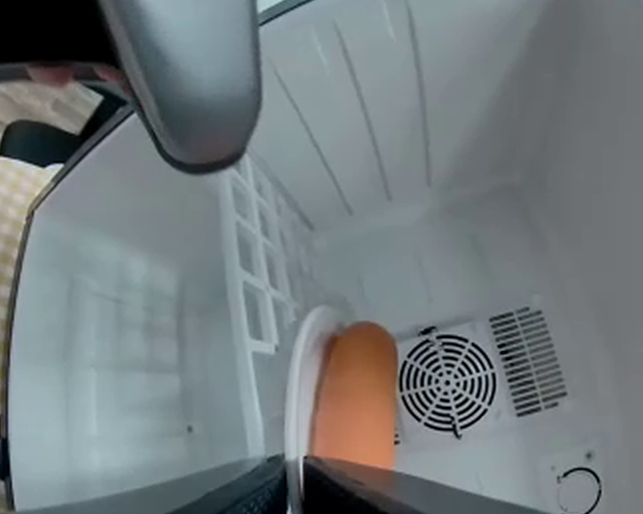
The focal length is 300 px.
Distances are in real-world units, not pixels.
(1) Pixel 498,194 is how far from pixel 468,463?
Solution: Around 24.6 cm, point to point.
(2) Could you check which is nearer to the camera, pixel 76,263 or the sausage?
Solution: The sausage is the nearer one.
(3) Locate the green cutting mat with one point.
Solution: There isn't a green cutting mat in this view.
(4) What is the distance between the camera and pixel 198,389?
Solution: It's roughly 28.8 cm from the lens.
